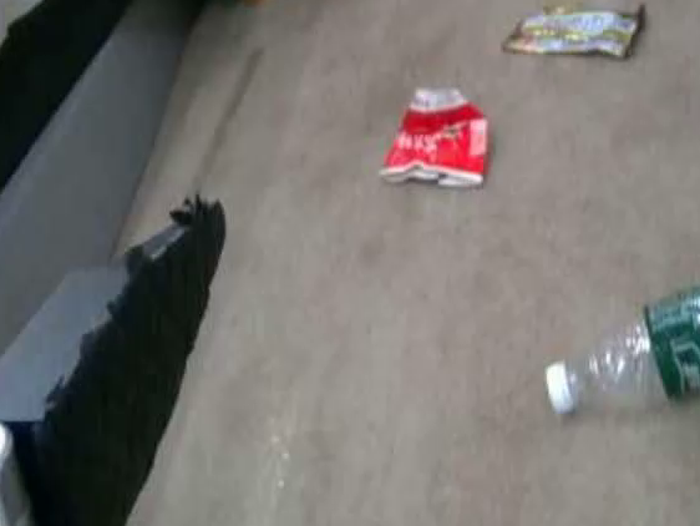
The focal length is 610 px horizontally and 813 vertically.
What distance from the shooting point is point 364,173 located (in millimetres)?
880

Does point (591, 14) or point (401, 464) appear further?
point (591, 14)

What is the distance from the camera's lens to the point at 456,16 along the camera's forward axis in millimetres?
983

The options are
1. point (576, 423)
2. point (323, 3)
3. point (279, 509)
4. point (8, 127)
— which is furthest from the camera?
point (323, 3)

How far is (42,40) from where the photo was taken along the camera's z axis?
109.9 cm

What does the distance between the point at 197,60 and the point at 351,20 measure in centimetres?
46.0

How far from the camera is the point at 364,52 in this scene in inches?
42.50

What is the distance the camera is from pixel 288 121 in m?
1.09

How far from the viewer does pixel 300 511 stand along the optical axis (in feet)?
2.06

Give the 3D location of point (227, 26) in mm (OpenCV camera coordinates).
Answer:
(-293, -430, 1487)

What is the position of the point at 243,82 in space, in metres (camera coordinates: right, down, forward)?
(-0.216, -0.280, 1.267)

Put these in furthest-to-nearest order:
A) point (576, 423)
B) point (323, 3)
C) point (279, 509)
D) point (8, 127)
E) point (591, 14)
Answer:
point (323, 3), point (8, 127), point (591, 14), point (279, 509), point (576, 423)

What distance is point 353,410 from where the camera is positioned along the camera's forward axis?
0.66 metres

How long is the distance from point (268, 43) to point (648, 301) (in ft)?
3.20

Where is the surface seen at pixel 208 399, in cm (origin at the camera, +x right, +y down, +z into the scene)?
(-17.5, 12.8, 79.5)

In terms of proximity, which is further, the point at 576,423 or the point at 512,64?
the point at 512,64

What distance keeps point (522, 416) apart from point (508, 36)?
19.15 inches

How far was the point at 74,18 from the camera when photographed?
1.17m

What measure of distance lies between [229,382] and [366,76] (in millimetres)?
458

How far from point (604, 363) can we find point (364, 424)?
257mm

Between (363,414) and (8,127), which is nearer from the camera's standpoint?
(363,414)

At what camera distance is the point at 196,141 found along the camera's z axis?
1.23m

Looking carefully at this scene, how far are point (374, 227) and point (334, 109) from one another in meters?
0.28
